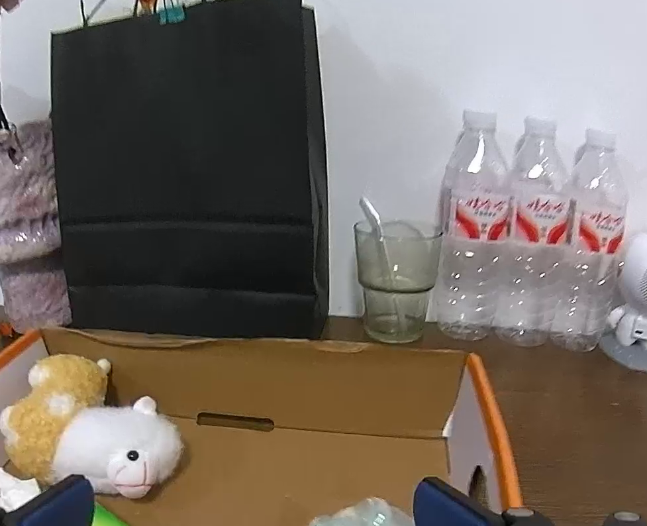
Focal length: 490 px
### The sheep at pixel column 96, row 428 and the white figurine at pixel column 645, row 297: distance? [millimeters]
I get 504 mm.

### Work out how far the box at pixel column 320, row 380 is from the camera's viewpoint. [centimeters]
It's roughly 32.6 cm from the lens.

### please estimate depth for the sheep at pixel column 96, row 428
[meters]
It's about 0.260 m away.

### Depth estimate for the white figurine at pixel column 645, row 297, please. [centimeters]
Estimated at 42.9 cm.

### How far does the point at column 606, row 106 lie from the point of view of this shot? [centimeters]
Roughly 44.2 cm.

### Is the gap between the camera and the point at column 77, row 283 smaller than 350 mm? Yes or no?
No.

